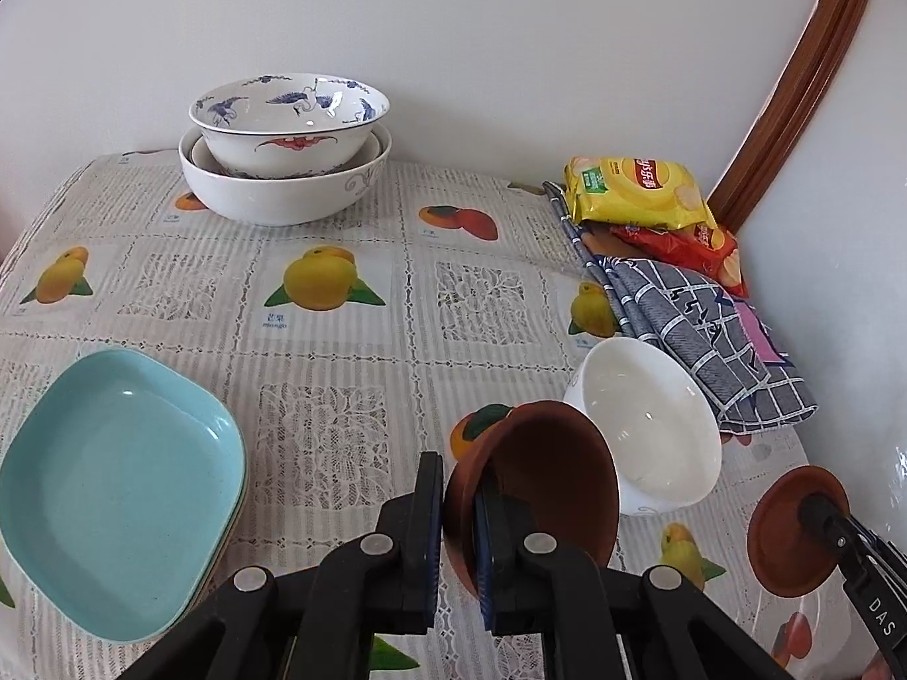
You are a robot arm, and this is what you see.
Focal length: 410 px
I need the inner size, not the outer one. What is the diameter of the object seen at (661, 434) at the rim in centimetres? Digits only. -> 11.1
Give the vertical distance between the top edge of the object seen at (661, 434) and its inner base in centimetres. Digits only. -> 5.6
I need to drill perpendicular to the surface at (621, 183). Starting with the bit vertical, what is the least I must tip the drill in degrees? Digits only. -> 26
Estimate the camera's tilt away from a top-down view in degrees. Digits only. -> 43
